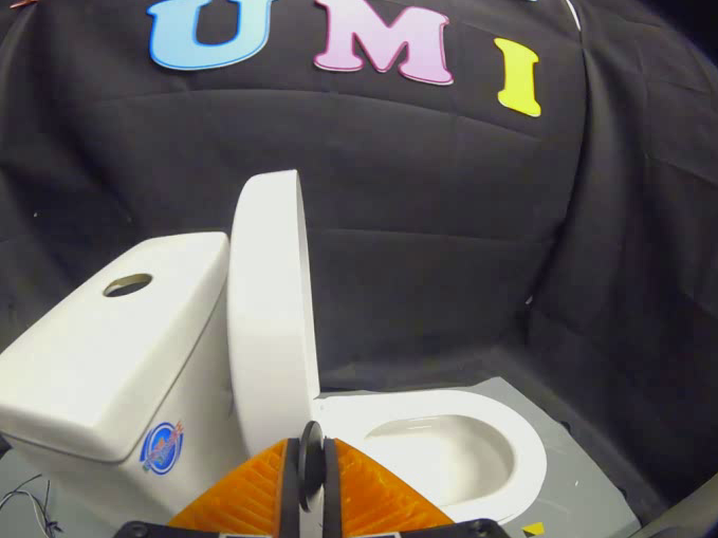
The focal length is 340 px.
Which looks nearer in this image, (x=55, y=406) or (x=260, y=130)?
(x=55, y=406)

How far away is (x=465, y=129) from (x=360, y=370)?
0.953 meters

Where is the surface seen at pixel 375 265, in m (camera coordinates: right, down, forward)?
(0.048, -0.011, 0.968)

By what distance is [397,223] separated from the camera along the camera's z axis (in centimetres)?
91.4

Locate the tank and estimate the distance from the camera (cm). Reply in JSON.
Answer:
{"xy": [105, 348], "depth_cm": 18.4}

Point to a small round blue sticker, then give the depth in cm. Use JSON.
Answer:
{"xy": [163, 446], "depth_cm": 17.3}

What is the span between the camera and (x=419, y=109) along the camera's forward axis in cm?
77.1

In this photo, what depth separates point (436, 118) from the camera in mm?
789

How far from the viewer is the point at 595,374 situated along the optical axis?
1025 mm

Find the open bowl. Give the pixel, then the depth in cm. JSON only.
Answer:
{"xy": [463, 451], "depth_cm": 58.3}

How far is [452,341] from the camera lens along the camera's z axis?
120.5 cm

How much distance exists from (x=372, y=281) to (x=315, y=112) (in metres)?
0.557

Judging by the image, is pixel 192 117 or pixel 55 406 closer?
pixel 55 406

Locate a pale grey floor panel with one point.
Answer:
(581, 504)

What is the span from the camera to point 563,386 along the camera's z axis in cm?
115.6

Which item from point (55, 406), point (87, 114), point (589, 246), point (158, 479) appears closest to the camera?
point (55, 406)

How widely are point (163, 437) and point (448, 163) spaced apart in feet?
2.955

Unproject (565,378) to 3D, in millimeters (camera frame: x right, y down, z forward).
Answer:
(875, 484, 1146)

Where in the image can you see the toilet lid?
(270, 309)

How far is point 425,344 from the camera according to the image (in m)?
1.175

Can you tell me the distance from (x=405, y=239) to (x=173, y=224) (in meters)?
0.621

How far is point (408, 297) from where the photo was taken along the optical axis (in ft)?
3.436
